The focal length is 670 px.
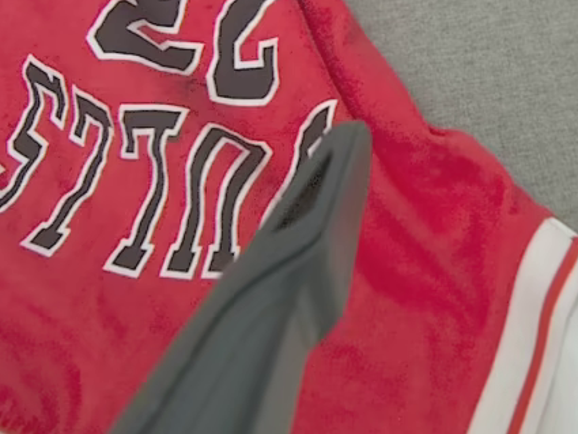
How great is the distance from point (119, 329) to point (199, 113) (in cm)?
7.9

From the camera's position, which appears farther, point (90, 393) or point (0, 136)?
point (0, 136)

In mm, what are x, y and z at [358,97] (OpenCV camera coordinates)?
(23, -42, 236)

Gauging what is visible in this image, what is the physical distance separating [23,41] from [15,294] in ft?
0.346

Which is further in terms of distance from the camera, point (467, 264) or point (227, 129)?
point (227, 129)

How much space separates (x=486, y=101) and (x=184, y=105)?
0.114 m

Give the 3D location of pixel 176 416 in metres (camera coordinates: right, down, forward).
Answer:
(-0.010, 0.018, 0.072)

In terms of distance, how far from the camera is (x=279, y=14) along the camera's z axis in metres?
0.257

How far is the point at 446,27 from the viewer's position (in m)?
0.262

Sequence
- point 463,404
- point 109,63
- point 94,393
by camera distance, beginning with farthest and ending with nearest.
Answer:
1. point 109,63
2. point 94,393
3. point 463,404

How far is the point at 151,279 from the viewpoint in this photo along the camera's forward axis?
0.251m

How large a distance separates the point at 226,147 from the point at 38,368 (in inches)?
3.55

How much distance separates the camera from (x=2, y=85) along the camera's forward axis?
12.00 inches

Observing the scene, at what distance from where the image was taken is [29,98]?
0.299 m

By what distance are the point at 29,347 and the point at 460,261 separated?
143 mm

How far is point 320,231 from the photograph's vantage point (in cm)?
8.9

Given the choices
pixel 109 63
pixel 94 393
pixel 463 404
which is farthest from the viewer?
pixel 109 63

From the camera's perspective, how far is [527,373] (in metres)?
0.188

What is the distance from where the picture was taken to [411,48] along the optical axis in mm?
263

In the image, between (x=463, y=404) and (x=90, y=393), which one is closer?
(x=463, y=404)

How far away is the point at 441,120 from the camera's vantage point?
243 mm

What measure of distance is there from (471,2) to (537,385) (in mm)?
160

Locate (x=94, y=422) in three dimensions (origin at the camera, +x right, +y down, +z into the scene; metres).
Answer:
(-0.055, 0.060, 0.233)
